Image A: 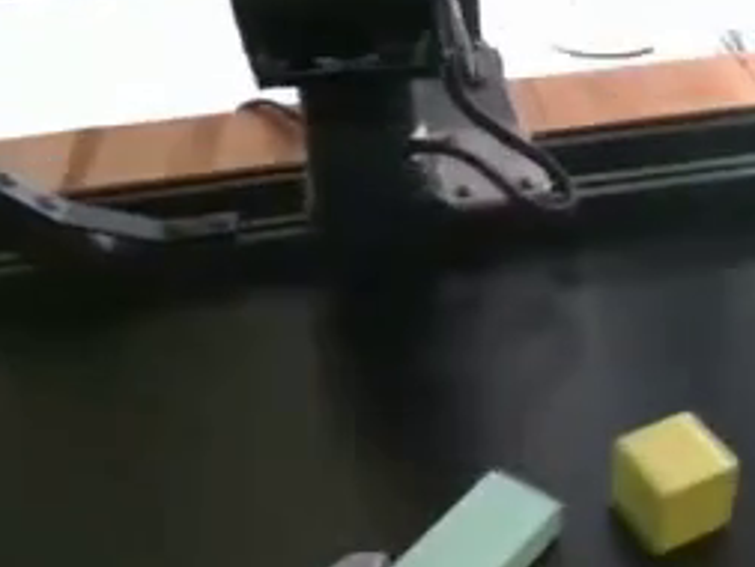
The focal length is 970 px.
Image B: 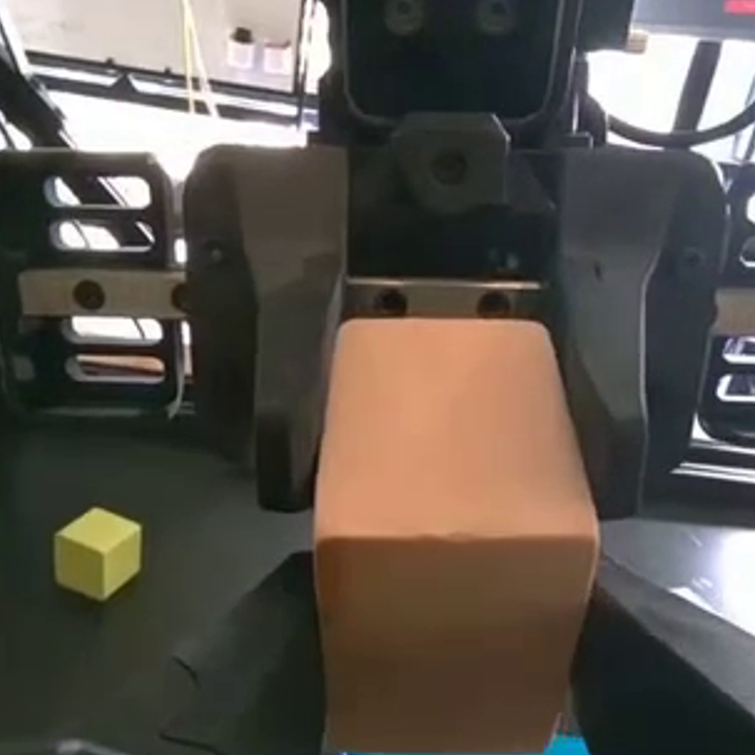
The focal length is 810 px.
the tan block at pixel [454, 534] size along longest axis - 2.3 inches
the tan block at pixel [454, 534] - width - 1.2 inches
